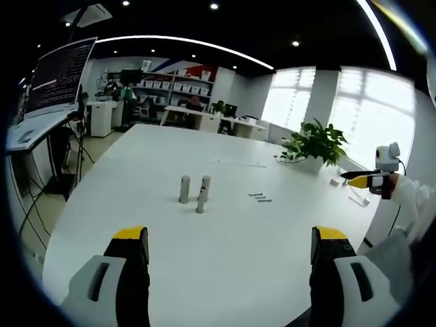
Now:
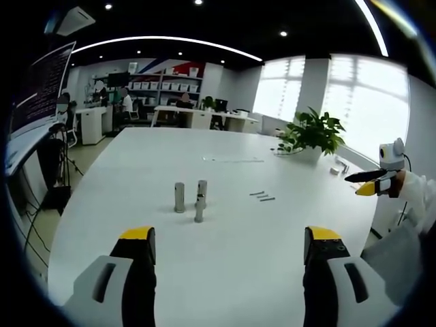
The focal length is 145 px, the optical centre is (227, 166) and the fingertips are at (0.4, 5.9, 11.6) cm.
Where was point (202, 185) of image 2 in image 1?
[206, 180]
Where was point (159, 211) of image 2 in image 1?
[163, 200]
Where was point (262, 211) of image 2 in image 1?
[260, 211]
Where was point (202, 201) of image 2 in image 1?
[204, 194]
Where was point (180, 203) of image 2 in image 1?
[185, 195]
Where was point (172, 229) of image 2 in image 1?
[174, 218]
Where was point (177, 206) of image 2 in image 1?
[181, 197]
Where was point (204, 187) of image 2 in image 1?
[208, 182]
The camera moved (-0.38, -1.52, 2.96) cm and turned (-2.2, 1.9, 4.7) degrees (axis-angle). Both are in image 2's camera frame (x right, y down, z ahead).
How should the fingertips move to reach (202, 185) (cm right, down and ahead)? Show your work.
Same point in image 1: (206, 180)
Lens distortion: small
Without the rotation = (206, 180) rotated by (2.2, -1.9, -4.7) degrees = (202, 176)
Disparity in y = 176 - 185 = -9 px, too small to triangulate
Depth by eye ≈ 28.9 cm
Right of the camera ≈ -5.1 cm
Down from the camera ≈ 3.9 cm
From the fingertips = (right, down, depth) - fingertips = (-5.1, 3.9, 28.9) - (0.4, 5.9, 11.6) = (-5.5, -2.0, 17.3) cm
If I closed now, would that point be between the fingertips? no
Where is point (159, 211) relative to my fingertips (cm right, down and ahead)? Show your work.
Same point in image 1: (163, 200)
Lens distortion: too large to triangulate
Depth by eye ≈ 27.2 cm
Right of the camera ≈ -14.6 cm
Down from the camera ≈ 9.6 cm
From the fingertips = (right, down, depth) - fingertips = (-14.6, 9.6, 27.2) - (0.4, 5.9, 11.6) = (-15.0, 3.7, 15.6) cm
If I closed now, would that point be between the fingertips? no
